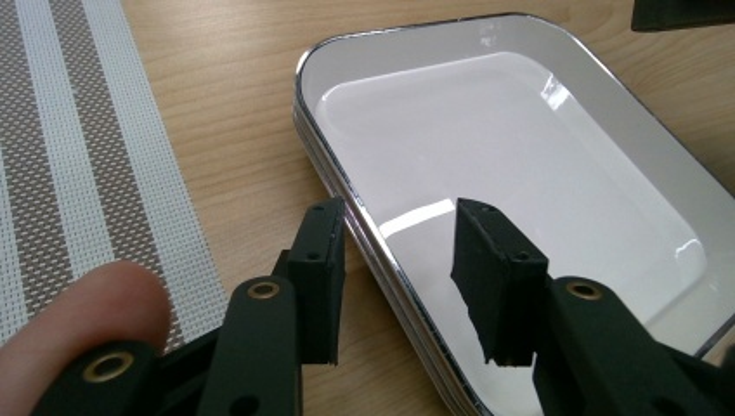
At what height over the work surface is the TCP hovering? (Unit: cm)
2.7 centimeters
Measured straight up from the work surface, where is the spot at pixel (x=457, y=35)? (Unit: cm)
2.5 centimeters
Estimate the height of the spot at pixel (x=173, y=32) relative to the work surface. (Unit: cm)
0.0 centimeters
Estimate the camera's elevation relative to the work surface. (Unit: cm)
12.3 centimeters
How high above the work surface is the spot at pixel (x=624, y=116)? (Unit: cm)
2.1 centimeters
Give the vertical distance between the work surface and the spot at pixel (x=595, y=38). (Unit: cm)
0.0 centimeters
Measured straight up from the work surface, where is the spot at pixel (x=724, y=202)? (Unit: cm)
2.4 centimeters
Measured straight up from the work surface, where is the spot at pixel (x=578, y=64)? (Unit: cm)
2.4 centimeters
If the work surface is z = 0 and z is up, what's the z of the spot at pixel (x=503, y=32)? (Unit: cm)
2.3 centimeters
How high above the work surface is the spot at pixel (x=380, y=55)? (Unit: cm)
2.1 centimeters
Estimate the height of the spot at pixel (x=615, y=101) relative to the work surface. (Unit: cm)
2.3 centimeters
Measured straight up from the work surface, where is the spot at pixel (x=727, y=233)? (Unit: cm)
1.7 centimeters
